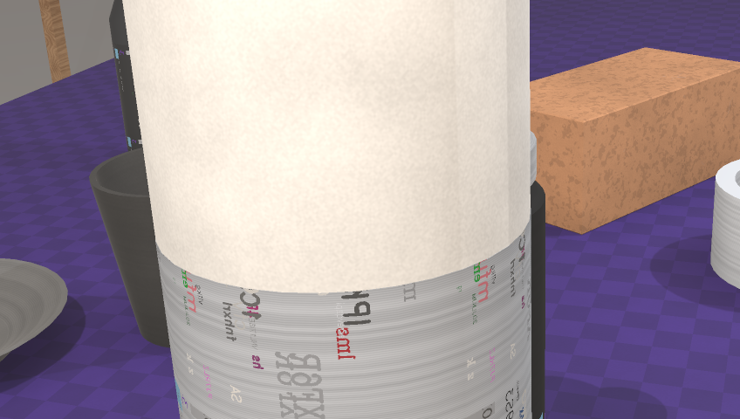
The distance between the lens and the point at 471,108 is 0.21 m.
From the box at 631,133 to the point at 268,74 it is 0.47 m.
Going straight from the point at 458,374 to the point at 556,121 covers 0.41 m.
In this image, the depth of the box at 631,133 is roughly 0.64 m.
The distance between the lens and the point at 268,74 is 0.20 m.
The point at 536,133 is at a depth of 0.64 m.
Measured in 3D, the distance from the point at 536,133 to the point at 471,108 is 0.43 m.
